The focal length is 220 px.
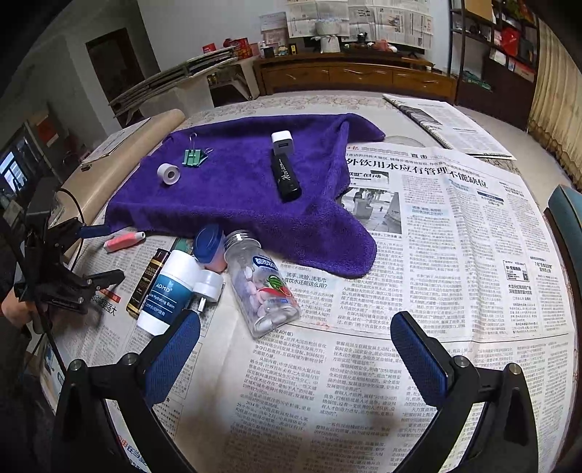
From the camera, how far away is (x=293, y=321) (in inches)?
6.40

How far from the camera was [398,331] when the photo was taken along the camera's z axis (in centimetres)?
9.6

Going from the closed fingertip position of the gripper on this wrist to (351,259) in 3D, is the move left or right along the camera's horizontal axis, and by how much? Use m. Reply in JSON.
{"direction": "right", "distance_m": 0.044}

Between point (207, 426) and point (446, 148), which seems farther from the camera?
point (446, 148)

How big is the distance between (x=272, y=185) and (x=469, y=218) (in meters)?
0.226

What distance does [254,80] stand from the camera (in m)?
1.634

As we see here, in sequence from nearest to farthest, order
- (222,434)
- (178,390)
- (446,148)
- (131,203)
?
(222,434)
(178,390)
(131,203)
(446,148)

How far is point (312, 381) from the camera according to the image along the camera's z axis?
0.443 feet

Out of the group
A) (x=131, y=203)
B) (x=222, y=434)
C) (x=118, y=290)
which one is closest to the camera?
(x=222, y=434)

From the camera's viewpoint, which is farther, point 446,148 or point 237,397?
point 446,148

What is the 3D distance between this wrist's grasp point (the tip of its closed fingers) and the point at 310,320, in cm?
3.8

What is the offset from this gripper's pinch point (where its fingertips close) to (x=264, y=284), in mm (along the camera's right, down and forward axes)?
(-21, -13, 17)

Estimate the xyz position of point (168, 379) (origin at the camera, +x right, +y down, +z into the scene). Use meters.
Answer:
(-0.051, 0.053, 0.068)

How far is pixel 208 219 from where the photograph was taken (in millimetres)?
195

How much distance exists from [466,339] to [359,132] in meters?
0.284

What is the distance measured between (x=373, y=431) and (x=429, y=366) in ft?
0.288

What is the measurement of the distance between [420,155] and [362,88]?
1838 mm

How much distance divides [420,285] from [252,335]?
5.51 inches

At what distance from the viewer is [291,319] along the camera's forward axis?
0.163 meters

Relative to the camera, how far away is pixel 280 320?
14.8cm

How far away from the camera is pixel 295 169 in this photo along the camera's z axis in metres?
0.258

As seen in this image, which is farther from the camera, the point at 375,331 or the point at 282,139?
the point at 282,139

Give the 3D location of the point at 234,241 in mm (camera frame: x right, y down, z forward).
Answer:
(-48, -6, 175)

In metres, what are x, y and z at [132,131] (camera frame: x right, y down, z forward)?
(-0.477, -0.342, 0.460)

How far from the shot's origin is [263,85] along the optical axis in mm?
1684

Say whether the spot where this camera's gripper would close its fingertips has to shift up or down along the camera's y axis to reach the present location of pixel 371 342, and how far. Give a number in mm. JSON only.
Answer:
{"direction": "down", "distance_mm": 31}

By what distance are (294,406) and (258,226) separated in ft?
0.461
